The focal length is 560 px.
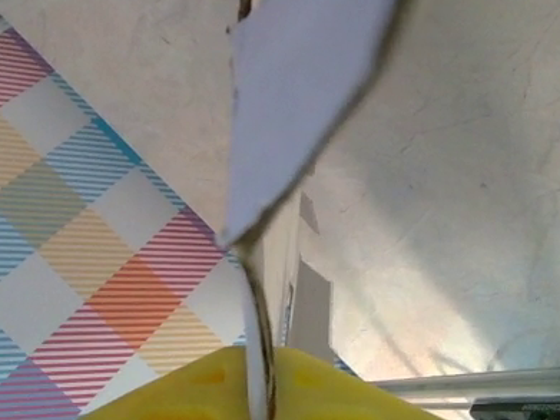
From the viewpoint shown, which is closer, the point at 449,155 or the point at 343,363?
the point at 449,155

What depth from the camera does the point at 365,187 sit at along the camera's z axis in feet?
1.60

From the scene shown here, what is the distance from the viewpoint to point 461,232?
457 mm

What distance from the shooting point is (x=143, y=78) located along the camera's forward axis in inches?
22.98

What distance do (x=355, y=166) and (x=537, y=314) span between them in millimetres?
186

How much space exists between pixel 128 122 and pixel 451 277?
0.41 m

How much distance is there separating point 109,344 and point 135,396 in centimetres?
65.5

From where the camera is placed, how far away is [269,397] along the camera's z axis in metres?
0.07

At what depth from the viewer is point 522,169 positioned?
381mm

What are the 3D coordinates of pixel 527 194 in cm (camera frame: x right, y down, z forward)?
(16.9, -1.1, 39.3)

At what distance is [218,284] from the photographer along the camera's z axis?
77.1cm

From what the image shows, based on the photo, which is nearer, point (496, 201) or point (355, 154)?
point (496, 201)

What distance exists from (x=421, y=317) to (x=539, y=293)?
14.1 cm

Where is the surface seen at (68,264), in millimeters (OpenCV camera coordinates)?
(-264, 67, 692)

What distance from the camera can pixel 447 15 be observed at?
337 millimetres

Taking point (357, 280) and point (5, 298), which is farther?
point (5, 298)

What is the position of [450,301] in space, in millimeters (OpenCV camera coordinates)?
(153, 82, 524)

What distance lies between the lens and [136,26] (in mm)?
529

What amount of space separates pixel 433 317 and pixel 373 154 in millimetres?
195

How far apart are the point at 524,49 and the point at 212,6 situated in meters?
0.24

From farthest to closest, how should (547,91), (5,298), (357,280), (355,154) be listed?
(5,298), (357,280), (355,154), (547,91)

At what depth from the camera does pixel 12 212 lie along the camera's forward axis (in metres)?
0.68

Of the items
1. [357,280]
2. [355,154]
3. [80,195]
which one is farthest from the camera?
[80,195]
